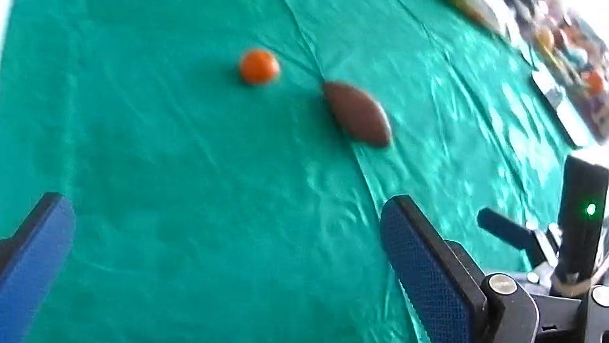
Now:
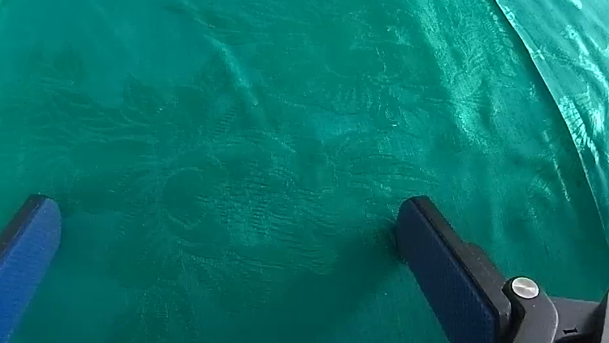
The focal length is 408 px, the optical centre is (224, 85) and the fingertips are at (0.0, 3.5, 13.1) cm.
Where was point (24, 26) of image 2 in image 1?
[92, 112]
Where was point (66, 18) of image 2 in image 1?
[116, 111]
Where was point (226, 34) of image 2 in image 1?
[199, 129]
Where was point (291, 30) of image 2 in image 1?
[231, 132]
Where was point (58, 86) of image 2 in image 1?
[115, 147]
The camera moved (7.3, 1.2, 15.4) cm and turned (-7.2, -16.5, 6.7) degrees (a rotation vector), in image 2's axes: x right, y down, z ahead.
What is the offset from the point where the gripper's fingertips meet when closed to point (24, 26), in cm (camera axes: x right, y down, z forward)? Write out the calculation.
Match in image 1: (92, 112)
Lens distortion: large, but it has little effect on this depth
Corrected for the turn = (92, 112) rotated by (7.2, 16.5, -6.7) degrees = (215, 68)
Parallax in x = 215 - 24 = 191 px
Pixels from centre = 215 - 224 = -9 px
Depth = (focal length × move right - pixels from centre × move ahead) / parallax = (408 × 7.3 - (-9) × 15.4) / 191 = (2978.4 - (-138.6)) / 191 = 3117 / 191 = 16.3 cm
Right of the camera ≈ -8.8 cm
Down from the camera ≈ -2.6 cm
Offset = (right, down, depth) - fingertips = (-8.8, -2.6, 16.3) - (0.0, 3.5, 13.1) = (-8.8, -6.1, 3.2) cm
Between the fingers? no
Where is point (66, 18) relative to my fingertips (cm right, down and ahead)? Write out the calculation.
Match in image 1: (116, 111)
Lens distortion: small
Corrected for the turn = (116, 111) rotated by (7.2, 16.5, -6.7) degrees = (237, 65)
Parallax in x = 237 - 66 = 171 px
Pixels from centre = 237 - 224 = 13 px
Depth = (focal length × move right - pixels from centre × move ahead) / parallax = (408 × 7.3 - 13 × 15.4) / 171 = (2978.4 - 200.2) / 171 = 2778.2 / 171 = 16.2 cm
Right of the camera ≈ -6.8 cm
Down from the camera ≈ -2.9 cm
Offset = (right, down, depth) - fingertips = (-6.8, -2.9, 16.2) - (0.0, 3.5, 13.1) = (-6.8, -6.4, 3.1) cm
Between the fingers? no
